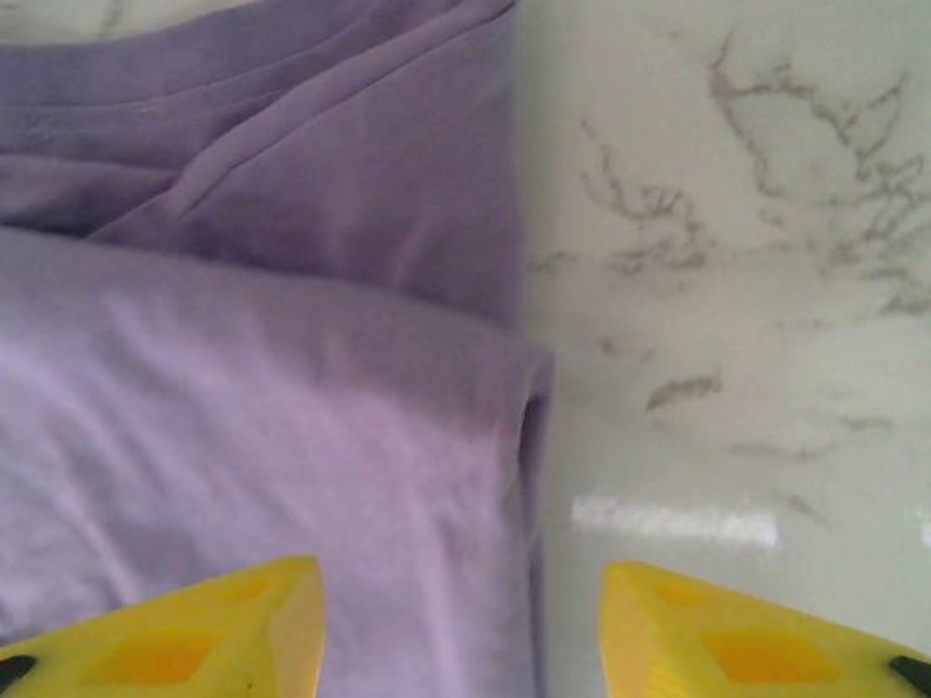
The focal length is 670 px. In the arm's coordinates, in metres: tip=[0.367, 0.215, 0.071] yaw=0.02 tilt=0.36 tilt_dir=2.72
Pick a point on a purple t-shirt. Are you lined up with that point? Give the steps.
Purple t-shirt: pixel (274, 365)
Where the gripper would land: (499, 524)
Gap right in the picture ≈ -0.043 m
Gap up in the picture ≈ 0.023 m
Picture right, in the arm's axes = (cos(yaw), sin(yaw)) = (cos(0.02), sin(0.02)) = (1.000, 0.020)
Picture up, in the arm's axes = (-sin(yaw), cos(yaw)) = (-0.020, 1.000)
Move = gap right × picture right + gap up × picture up = -0.043 × (1.000, 0.020) + 0.023 × (-0.020, 1.000) = (-0.043, 0.022) m
Goal = tip + move = (0.367, 0.215) + (-0.043, 0.022) = (0.324, 0.237) m
Distance to move = √((-0.043)² + 0.022²) = 0.048 m
Lined up (within 0.02 m)? 0.048 ≥ 0.02, so no
